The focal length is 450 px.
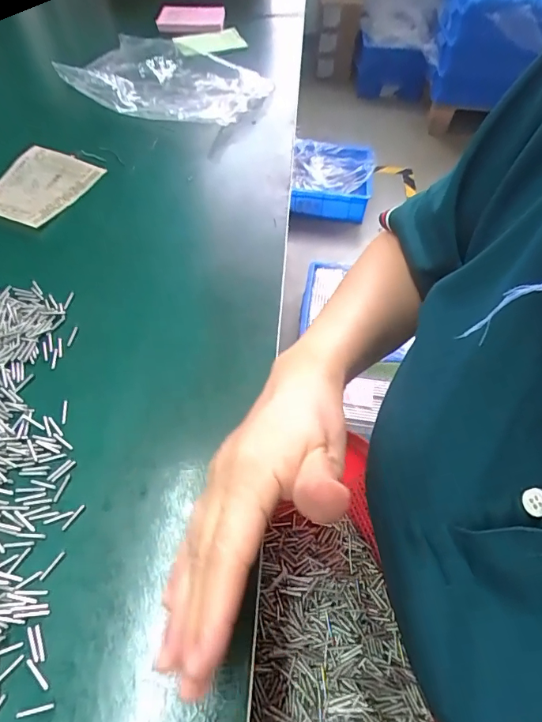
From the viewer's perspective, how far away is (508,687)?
6.98 inches

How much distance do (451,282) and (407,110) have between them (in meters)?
2.402

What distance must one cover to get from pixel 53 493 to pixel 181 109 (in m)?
0.461

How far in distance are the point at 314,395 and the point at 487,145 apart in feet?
0.546

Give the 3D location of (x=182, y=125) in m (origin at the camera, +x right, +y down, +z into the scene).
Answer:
(-0.103, -0.273, 0.521)

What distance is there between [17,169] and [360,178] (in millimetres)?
1336

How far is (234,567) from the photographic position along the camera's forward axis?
180mm

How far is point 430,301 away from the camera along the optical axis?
0.248 m

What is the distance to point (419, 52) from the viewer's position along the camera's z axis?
6.692ft

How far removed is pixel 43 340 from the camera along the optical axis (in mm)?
345

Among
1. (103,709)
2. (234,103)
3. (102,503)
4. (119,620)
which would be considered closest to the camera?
(103,709)

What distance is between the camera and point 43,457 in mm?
291

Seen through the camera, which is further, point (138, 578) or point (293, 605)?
point (293, 605)

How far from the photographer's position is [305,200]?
151.4cm

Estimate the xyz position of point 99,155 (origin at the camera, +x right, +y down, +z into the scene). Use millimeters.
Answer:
(-185, -222, 484)

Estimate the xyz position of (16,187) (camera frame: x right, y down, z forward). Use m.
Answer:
(-0.256, -0.175, 0.453)

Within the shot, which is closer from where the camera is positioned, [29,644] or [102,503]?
[29,644]

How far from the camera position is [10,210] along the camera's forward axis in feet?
1.401

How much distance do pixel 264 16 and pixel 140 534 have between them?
778mm

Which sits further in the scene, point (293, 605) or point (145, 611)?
point (293, 605)

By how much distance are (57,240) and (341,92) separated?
8.453ft

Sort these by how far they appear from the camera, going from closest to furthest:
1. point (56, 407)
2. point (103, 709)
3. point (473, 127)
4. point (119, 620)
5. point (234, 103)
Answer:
point (103, 709) → point (119, 620) → point (56, 407) → point (234, 103) → point (473, 127)

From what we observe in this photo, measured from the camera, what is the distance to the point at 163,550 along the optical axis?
26.2 cm
